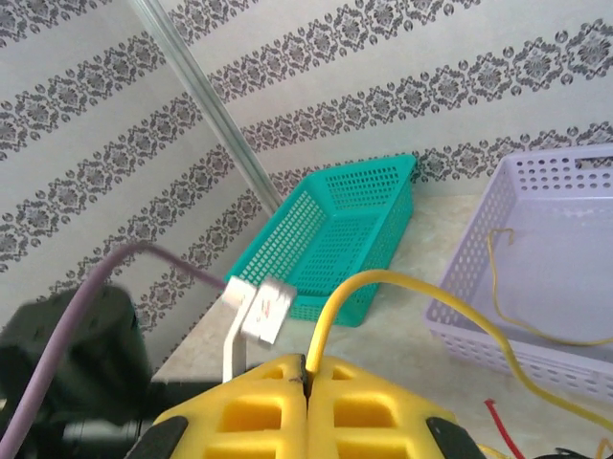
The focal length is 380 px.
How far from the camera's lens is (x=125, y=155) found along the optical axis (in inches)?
29.08

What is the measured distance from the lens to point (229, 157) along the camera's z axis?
91.8 centimetres

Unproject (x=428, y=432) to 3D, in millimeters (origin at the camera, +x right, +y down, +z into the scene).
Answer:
(19, 32, 59)

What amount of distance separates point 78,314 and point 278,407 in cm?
16.1

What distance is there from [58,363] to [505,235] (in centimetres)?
56.9

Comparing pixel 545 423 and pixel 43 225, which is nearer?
pixel 545 423

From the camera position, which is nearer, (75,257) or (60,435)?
(60,435)

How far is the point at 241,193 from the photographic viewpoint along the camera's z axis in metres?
0.947

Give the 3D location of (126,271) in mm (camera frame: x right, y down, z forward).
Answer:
(-356, 74, 743)

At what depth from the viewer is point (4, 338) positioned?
0.192 m

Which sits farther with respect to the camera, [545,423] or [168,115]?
[168,115]

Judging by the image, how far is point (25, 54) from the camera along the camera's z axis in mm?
617

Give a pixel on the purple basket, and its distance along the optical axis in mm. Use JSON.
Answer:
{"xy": [565, 190], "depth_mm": 554}

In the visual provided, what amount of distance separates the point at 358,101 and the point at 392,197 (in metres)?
0.200

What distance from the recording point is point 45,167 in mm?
641

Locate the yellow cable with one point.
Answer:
[330, 311]

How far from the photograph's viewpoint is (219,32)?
0.731 meters

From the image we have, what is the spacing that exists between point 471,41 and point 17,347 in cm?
59.3

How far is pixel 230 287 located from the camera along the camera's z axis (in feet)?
0.869
